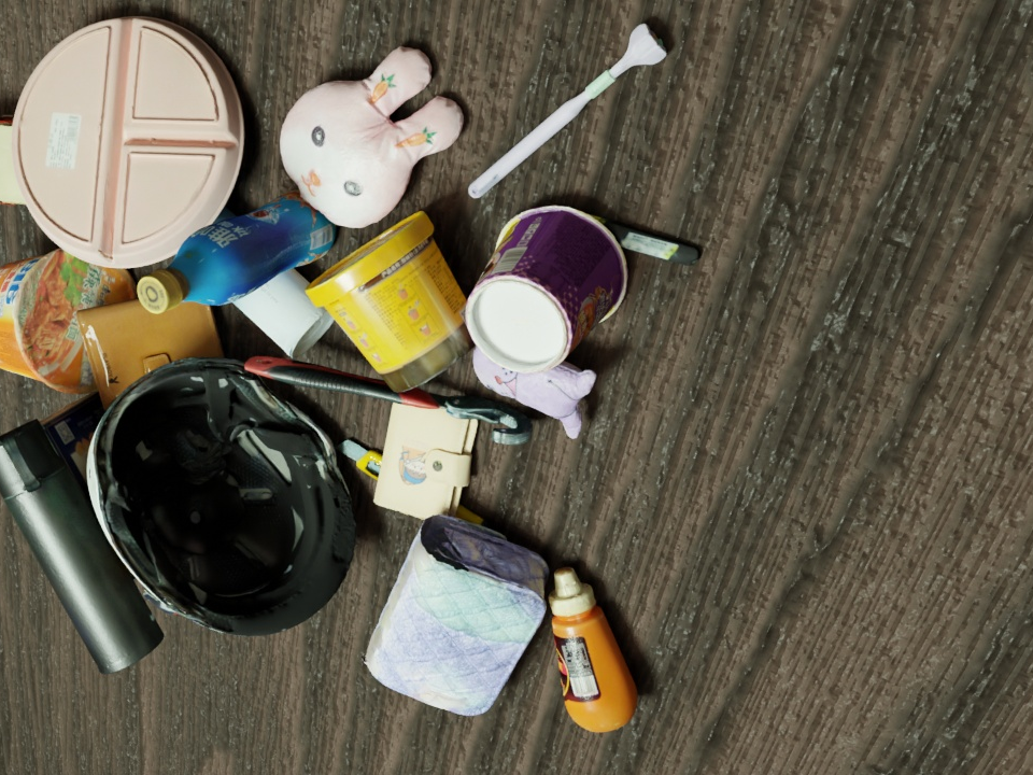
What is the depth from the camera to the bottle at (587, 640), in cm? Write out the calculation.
Edges: (554, 572), (617, 729)
Actual span across the view ≈ 15.5 cm
Span in pixels = √((617 - 554)² + (729 - 572)²) = 169 px
Focal length ≈ 990 px
Distance = focal length × actual span / span in pixels = 990 × 15.5 / 169 = 90.8 cm
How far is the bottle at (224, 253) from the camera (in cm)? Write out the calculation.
Edges: (138, 300), (325, 216)
Actual span across the view ≈ 16.9 cm
Span in pixels = √((325 - 138)² + (300 - 216)²) = 205 px
Distance = focal length × actual span / span in pixels = 990 × 16.9 / 205 = 81.6 cm
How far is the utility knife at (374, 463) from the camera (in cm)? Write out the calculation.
Edges: (345, 440), (479, 525)
Actual span across the view ≈ 15.4 cm
Span in pixels = √((479 - 345)² + (525 - 440)²) = 159 px
Distance = focal length × actual span / span in pixels = 990 × 15.4 / 159 = 95.9 cm
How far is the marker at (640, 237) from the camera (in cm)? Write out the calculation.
Edges: (595, 218), (700, 249)
Actual span across the view ≈ 8.4 cm
Span in pixels = √((700 - 595)² + (249 - 218)²) = 109 px
Distance = focal length × actual span / span in pixels = 990 × 8.4 / 109 = 76.3 cm
